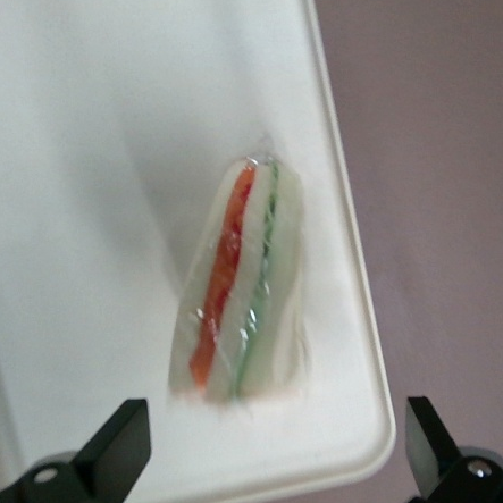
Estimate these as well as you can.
- Can you confirm the jaws are lined up with the sandwich at (x=239, y=286) to within 2 cm?
A) No
B) Yes
- A) No
- What's the distance from my viewpoint to the sandwich at (x=239, y=286)?
A) 38.4 cm
B) 23.8 cm
C) 61.9 cm
- B) 23.8 cm
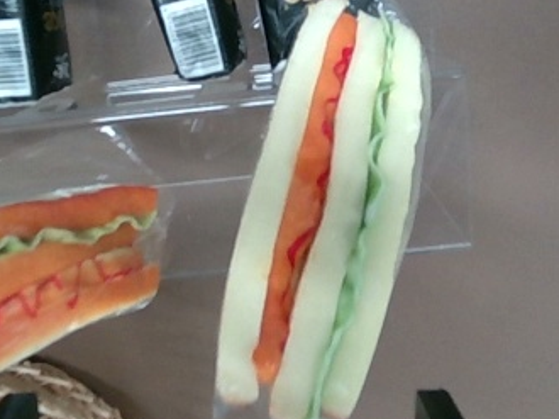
- Can you confirm the jaws are lined up with the sandwich at (x=317, y=217) to within 2 cm?
A) No
B) Yes
- A) No
- What's the distance from my viewpoint to the sandwich at (x=317, y=217)?
A) 21.3 cm
B) 14.1 cm
C) 9.3 cm
D) 6.1 cm
- A) 21.3 cm
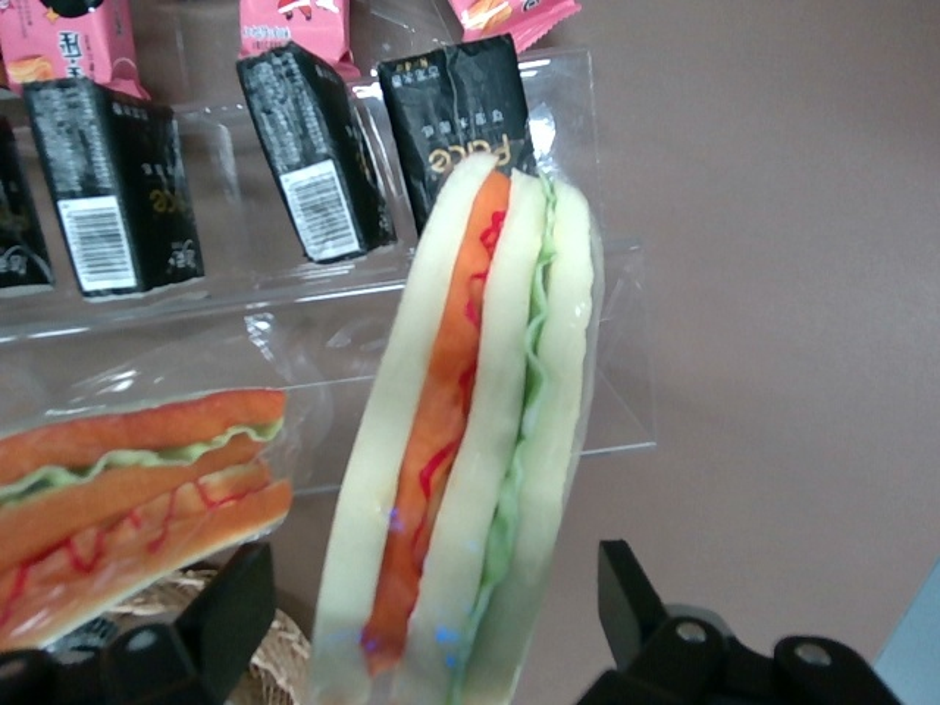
- What's the distance from my viewpoint to the sandwich at (x=470, y=441)?
A) 27.0 cm
B) 13.6 cm
- B) 13.6 cm
